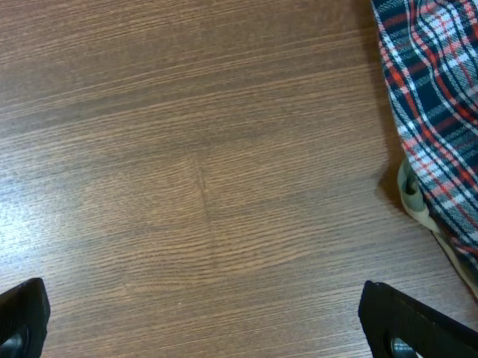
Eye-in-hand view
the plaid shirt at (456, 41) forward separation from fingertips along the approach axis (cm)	20
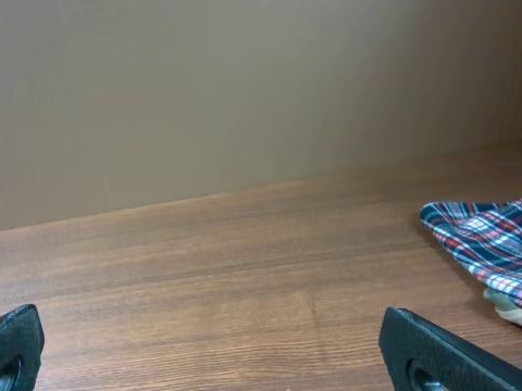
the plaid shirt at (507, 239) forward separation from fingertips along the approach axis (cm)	25
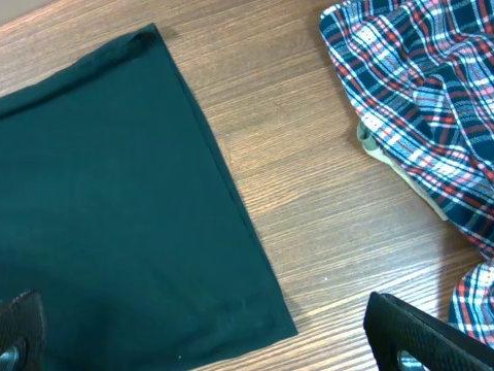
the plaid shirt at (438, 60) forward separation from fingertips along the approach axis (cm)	32
